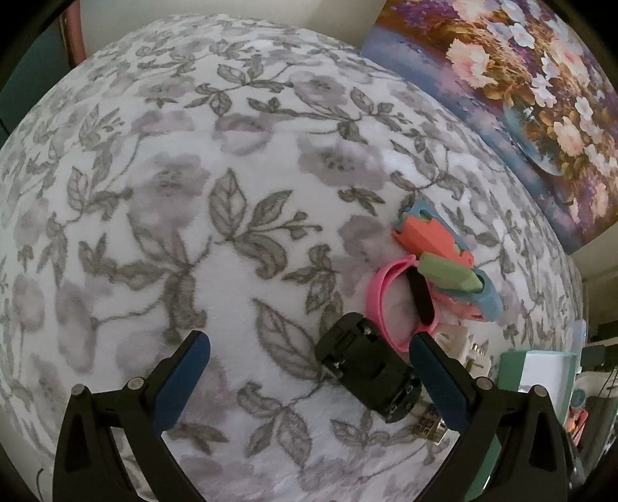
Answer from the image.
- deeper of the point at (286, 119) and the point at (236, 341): point at (286, 119)
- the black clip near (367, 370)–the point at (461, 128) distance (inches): 13.8
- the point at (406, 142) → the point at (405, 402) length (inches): 8.8
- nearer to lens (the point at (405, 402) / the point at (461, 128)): point at (405, 402)
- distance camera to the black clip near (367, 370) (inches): 4.2
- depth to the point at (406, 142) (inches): 7.9
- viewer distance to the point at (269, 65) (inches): 7.8
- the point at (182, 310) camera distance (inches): 4.8
